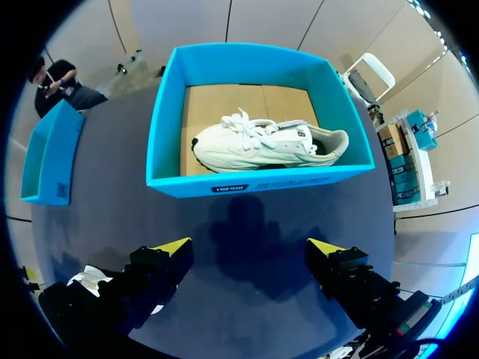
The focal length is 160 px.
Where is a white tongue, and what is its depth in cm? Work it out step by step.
Position in the image: (295, 134)
Endpoints: (279, 129), (312, 139)
Span in pixels = √((312 − 279)² + (139 − 129)²) = 34 px
True span ≈ 5.7 cm
Depth = focal length × true span ÷ span in pixels = 160 × 5.7 ÷ 34 = 26.8 cm
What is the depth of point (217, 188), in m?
0.237
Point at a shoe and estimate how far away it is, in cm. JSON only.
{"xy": [236, 145], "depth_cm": 25.2}
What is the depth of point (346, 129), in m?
0.290
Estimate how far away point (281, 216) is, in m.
0.325
